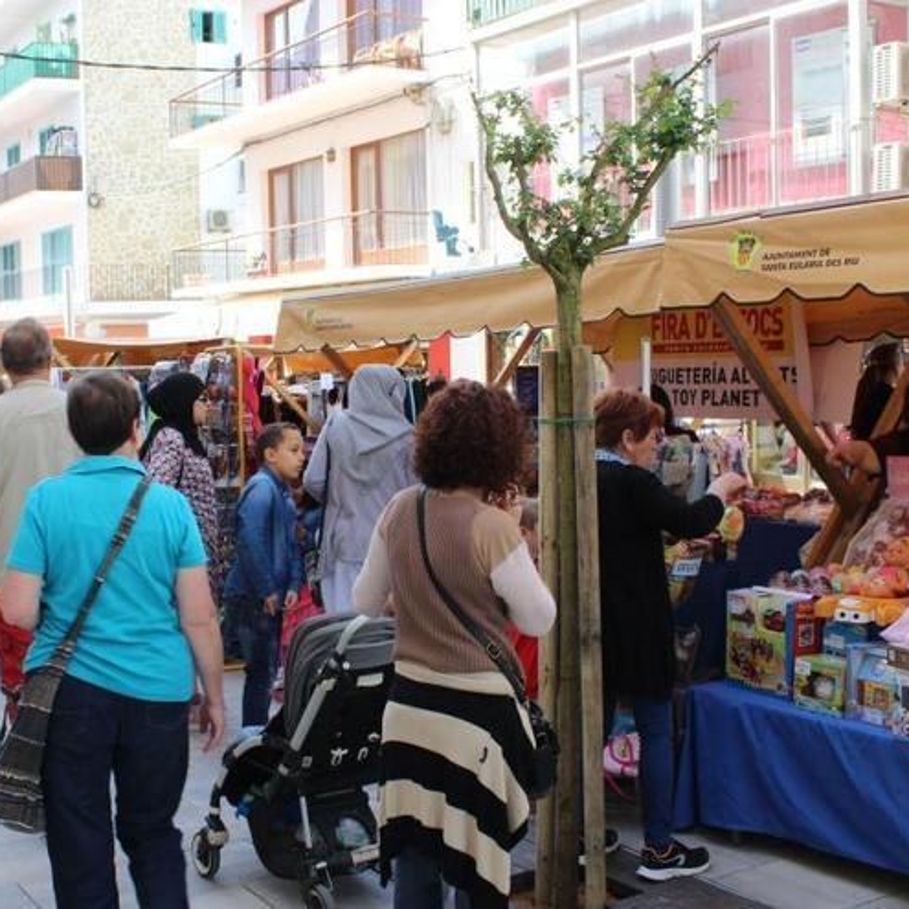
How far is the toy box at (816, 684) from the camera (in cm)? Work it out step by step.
Edge pixels: (819, 653), (819, 711)
Real size ≈ 21.5 cm
Size in pixels = 711 − 653 = 58 px
Focal length ≈ 1390 px
Distance = focal length × real size / size in pixels = 1390 × 21.5 / 58 = 515.3 cm
